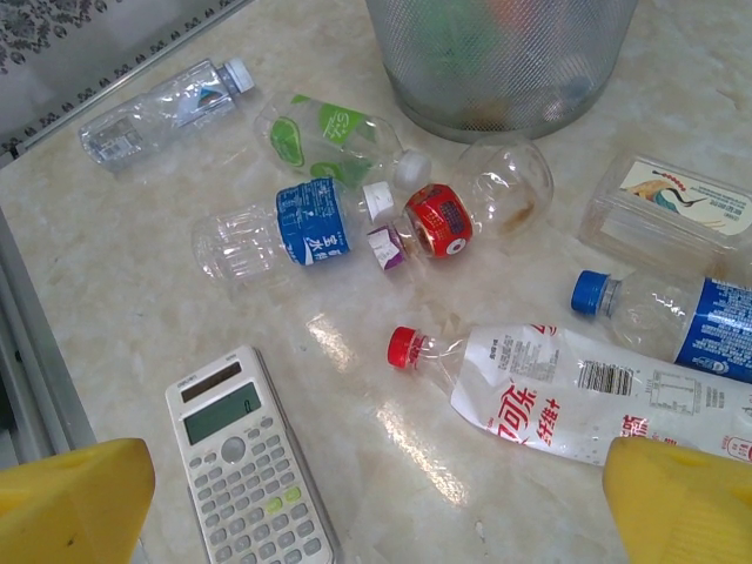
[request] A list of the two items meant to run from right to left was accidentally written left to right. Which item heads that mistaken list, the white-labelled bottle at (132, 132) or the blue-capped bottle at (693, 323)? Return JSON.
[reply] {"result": "the white-labelled bottle"}
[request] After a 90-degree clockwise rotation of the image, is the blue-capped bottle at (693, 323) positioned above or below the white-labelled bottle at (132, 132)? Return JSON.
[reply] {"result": "below"}
